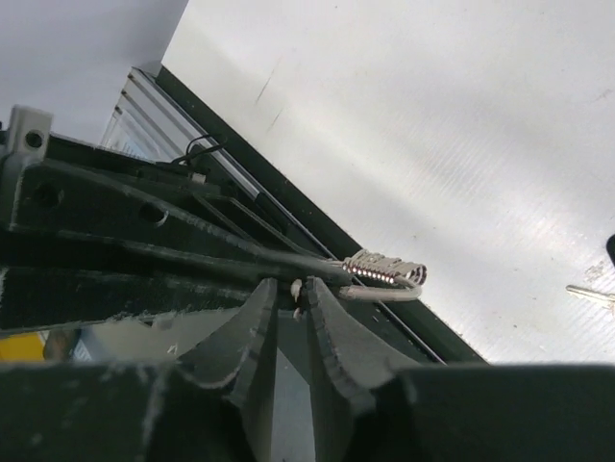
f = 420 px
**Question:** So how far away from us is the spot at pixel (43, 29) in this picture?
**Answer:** 53.8 cm from the camera.

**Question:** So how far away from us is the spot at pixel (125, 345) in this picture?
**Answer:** 66.9 cm from the camera.

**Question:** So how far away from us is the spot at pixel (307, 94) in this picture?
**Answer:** 47.7 cm from the camera.

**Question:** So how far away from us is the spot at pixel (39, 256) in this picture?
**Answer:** 12.9 cm from the camera.

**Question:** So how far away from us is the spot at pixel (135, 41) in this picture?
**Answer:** 62.8 cm from the camera.

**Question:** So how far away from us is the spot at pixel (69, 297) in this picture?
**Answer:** 13.5 cm from the camera.

